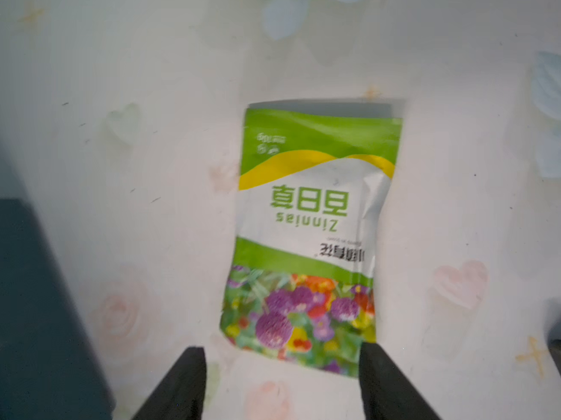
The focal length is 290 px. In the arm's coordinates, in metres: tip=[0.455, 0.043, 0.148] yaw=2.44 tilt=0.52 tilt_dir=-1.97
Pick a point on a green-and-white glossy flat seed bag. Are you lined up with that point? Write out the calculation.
Green-and-white glossy flat seed bag: pixel (309, 246)
Where the gripper would land: (303, 266)
Offset right in the image ≈ 0.006 m
Offset up in the image ≈ 0.015 m
Image right, in the arm's axes = (cos(yaw), sin(yaw)) = (cos(2.44), sin(2.44)) = (-0.764, 0.645)
Image up, in the arm's axes = (-sin(yaw), cos(yaw)) = (-0.645, -0.764)
Move = offset right × image right + offset up × image up = 0.006 × (-0.764, 0.645) + 0.015 × (-0.645, -0.764) = (-0.014, -0.008) m
Target = tip + move = (0.455, 0.043) + (-0.014, -0.008) = (0.441, 0.035) m
Length of the move = √((-0.014)² + (-0.008)²) = 0.016 m
Lined up (within 0.02 m)? 0.016 < 0.02, so yes
